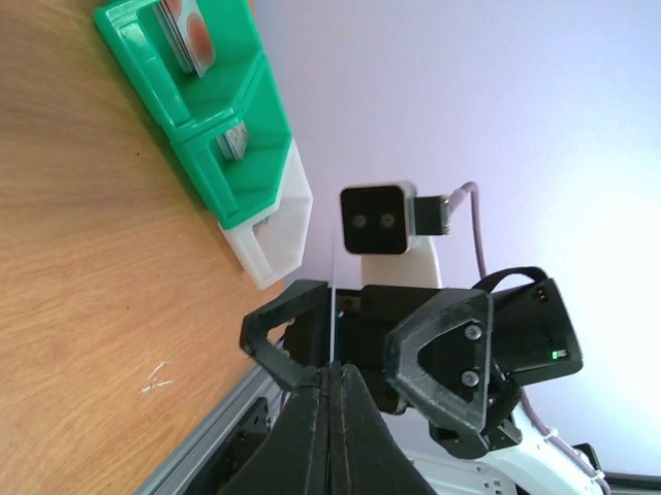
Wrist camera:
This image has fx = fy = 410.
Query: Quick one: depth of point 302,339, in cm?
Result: Around 22.7 cm
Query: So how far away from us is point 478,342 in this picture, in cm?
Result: Around 18.6 cm
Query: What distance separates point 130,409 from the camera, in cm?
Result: Around 34.0 cm
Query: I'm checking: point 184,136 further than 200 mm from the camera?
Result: Yes
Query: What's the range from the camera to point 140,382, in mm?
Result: Around 353 mm
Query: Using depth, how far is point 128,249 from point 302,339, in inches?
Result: Around 8.2 in
